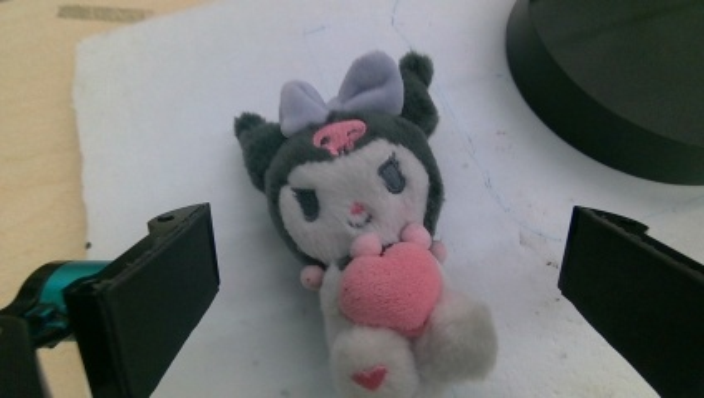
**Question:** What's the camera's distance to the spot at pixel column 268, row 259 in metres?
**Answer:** About 0.156 m

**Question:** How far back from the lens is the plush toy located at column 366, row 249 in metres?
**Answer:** About 0.106 m

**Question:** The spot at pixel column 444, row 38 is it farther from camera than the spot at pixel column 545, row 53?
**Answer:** Yes

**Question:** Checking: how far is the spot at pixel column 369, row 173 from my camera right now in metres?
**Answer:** About 0.114 m

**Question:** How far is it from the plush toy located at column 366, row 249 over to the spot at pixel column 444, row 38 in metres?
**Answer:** About 0.147 m

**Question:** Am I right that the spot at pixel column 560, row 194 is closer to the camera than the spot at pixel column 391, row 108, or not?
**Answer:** No

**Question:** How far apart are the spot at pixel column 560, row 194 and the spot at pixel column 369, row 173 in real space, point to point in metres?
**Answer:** About 0.100 m

